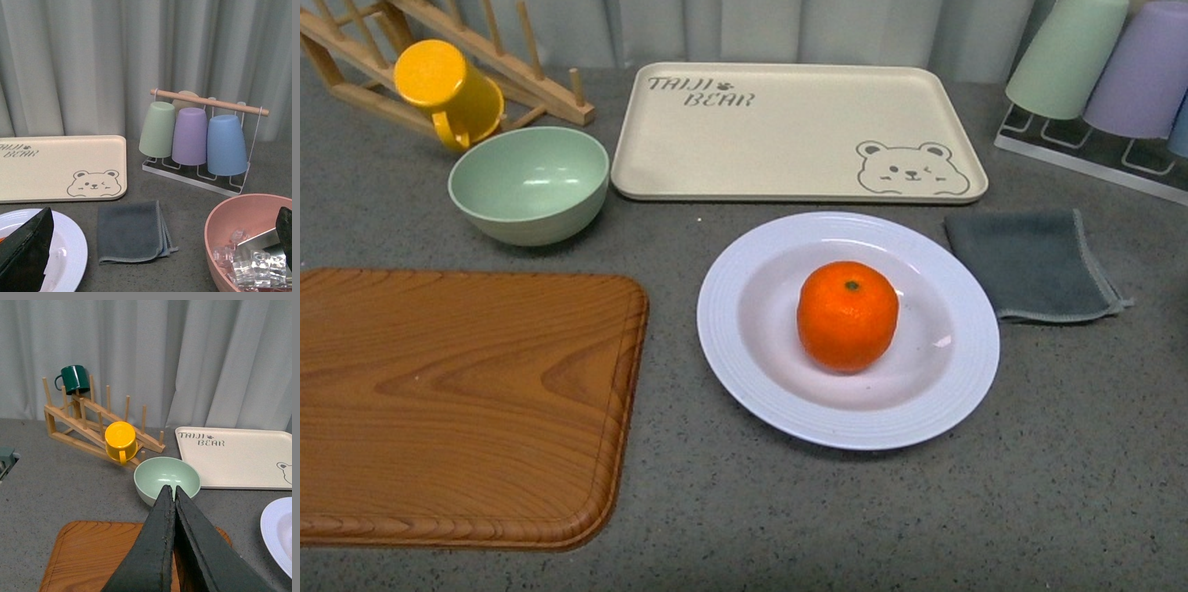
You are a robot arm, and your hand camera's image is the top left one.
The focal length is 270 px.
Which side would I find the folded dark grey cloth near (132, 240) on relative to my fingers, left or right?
left
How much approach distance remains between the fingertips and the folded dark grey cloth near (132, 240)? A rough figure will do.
around 0.25 m
